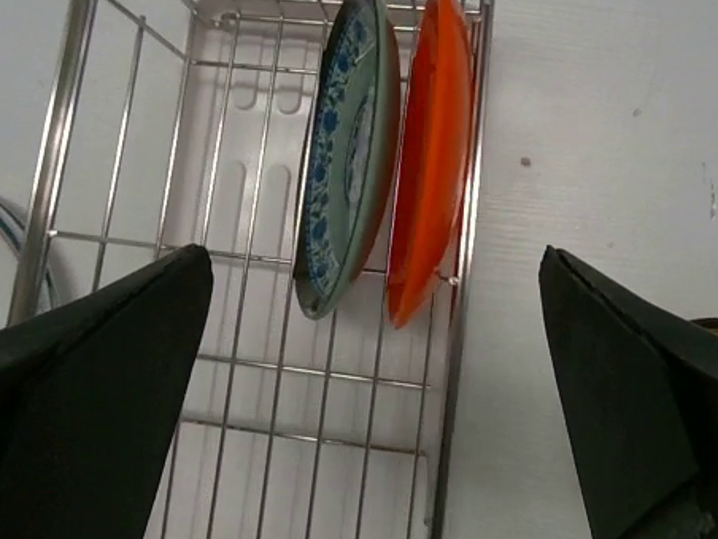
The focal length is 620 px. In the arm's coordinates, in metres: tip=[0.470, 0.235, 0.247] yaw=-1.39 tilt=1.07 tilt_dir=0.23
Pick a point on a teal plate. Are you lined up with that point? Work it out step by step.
Teal plate: pixel (345, 145)
Going straight down, the gripper lands at: (404, 278)
Gap right in the image ≈ -0.039 m
Gap up in the image ≈ 0.072 m
Image right, in the arm's axes = (cos(yaw), sin(yaw)) = (cos(-1.39), sin(-1.39)) = (0.180, -0.984)
Image up, in the arm's axes = (-sin(yaw), cos(yaw)) = (0.984, 0.180)
Move = gap right × image right + gap up × image up = -0.039 × (0.180, -0.984) + 0.072 × (0.984, 0.180) = (0.064, 0.051) m
New position = tip + move = (0.470, 0.235) + (0.064, 0.051) = (0.534, 0.286) m
Length of the move = √(0.064² + 0.051²) = 0.082 m
Lined up (within 0.02 m)? 0.082 ≥ 0.02, so no
